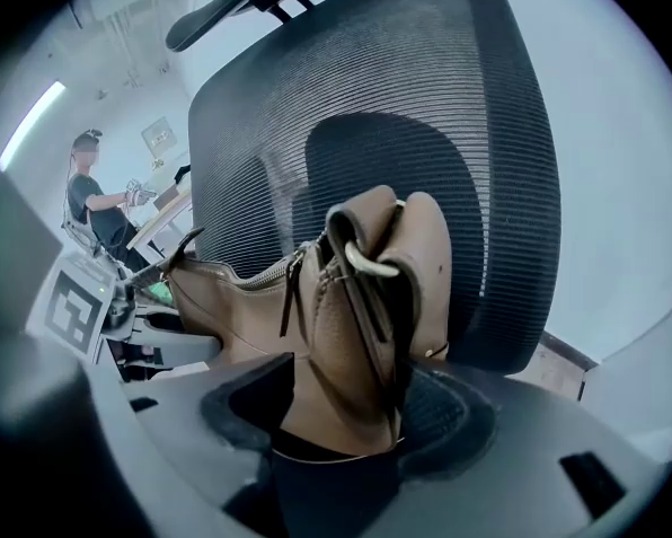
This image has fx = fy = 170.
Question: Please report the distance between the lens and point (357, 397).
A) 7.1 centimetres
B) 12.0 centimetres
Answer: A

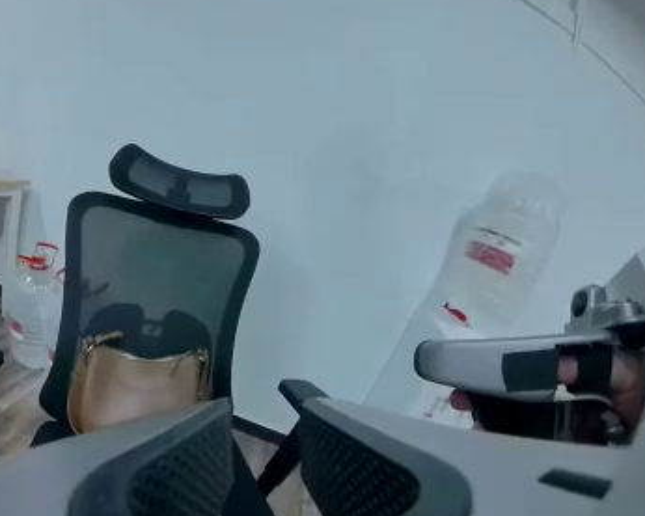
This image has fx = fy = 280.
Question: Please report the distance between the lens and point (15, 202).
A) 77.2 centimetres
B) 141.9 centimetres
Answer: A

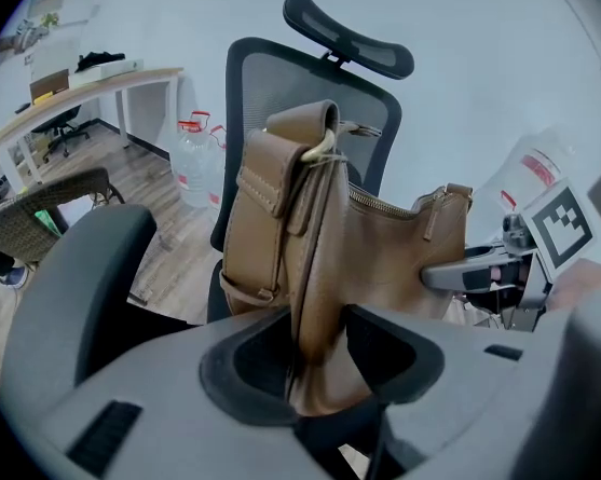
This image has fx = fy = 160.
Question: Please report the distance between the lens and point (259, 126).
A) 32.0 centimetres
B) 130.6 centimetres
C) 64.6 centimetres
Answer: A

